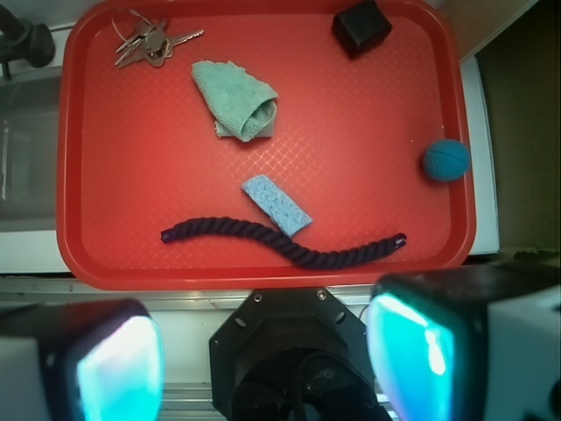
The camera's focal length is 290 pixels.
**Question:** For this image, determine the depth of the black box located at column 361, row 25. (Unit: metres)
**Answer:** 0.299 metres.

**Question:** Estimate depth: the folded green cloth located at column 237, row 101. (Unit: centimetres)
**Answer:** 29.2 centimetres.

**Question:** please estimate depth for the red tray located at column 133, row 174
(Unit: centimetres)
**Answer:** 30.9 centimetres.

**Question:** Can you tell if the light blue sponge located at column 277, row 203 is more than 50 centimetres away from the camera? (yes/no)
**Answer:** No.

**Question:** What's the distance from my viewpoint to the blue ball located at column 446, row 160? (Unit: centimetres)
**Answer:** 28.6 centimetres.

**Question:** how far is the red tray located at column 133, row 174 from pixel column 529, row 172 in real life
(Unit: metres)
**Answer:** 0.424 metres.

